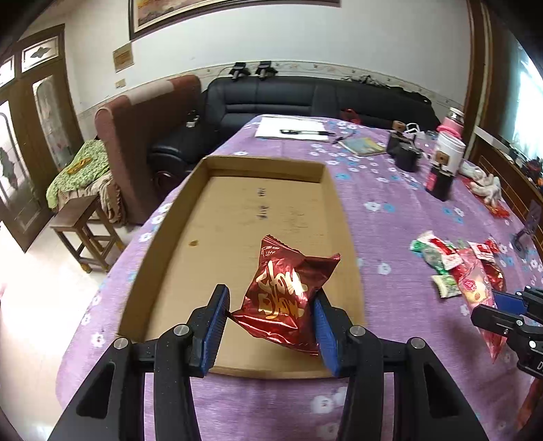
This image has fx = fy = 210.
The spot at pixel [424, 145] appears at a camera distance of 420 millimeters.
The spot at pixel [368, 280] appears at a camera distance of 214 millimeters.
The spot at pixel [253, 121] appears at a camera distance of 618 millimeters.
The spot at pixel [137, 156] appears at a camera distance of 1073 millimeters.
